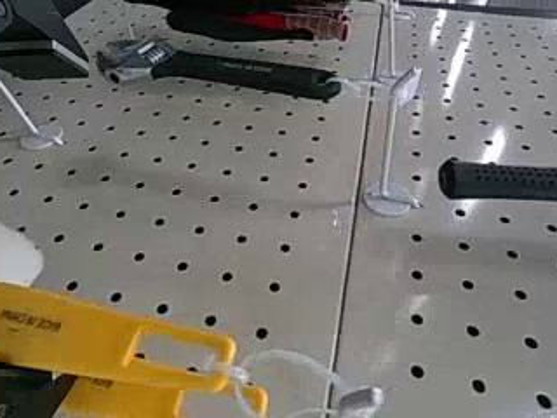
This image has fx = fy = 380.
> Locate any stiff handle and estimate the distance from the camera (cm).
(94,335), 11 centimetres
> Given 38 centimetres, is point (500,303) nearer the camera than that?
Yes
> Tell me how far into the scene point (315,262) sits, measured from the camera. No need to be exact.
24 centimetres
